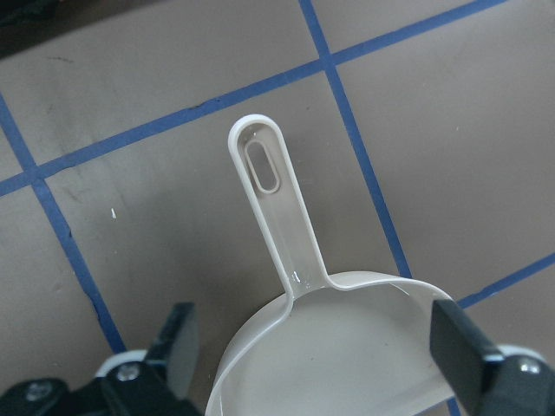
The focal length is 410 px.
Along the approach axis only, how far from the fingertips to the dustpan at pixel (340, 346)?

Along where the gripper points, the separation between its tips and the dustpan at pixel (340, 346) is 16.2 cm.

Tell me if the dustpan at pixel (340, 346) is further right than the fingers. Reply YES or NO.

YES

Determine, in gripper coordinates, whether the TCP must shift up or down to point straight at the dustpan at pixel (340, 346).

In the gripper's frame, the vertical direction toward the dustpan at pixel (340, 346) is down.

